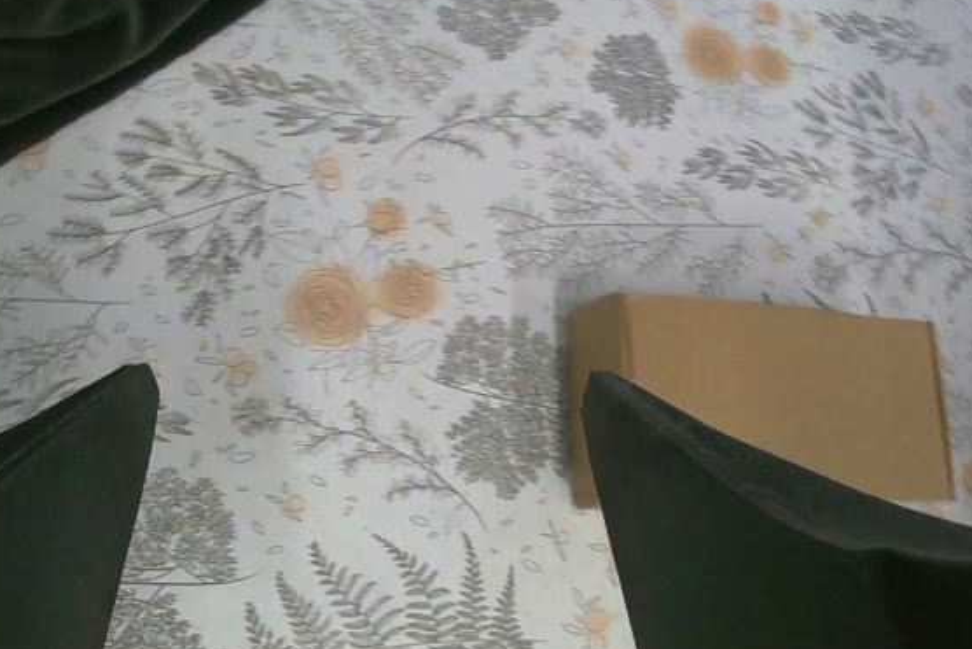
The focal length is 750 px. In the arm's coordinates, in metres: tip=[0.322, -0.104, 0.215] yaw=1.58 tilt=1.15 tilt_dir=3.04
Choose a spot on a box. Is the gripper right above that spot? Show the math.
Box: pixel (815, 382)
Spot straight below the gripper: (274, 446)
Offset right in the image ≈ 0.251 m
Offset up in the image ≈ 0.030 m
Image right, in the arm's axes = (cos(yaw), sin(yaw)) = (cos(1.58), sin(1.58)) = (-0.009, 1.000)
Image up, in the arm's axes = (-sin(yaw), cos(yaw)) = (-1.000, -0.009)
Move = offset right × image right + offset up × image up = 0.251 × (-0.009, 1.000) + 0.030 × (-1.000, -0.009) = (-0.032, 0.251) m
Target = tip + move = (0.322, -0.104) + (-0.032, 0.251) = (0.290, 0.147) m
Distance to move = √((-0.032)² + 0.251²) = 0.253 m
Lined up (within 0.02 m)? 0.253 ≥ 0.02, so no
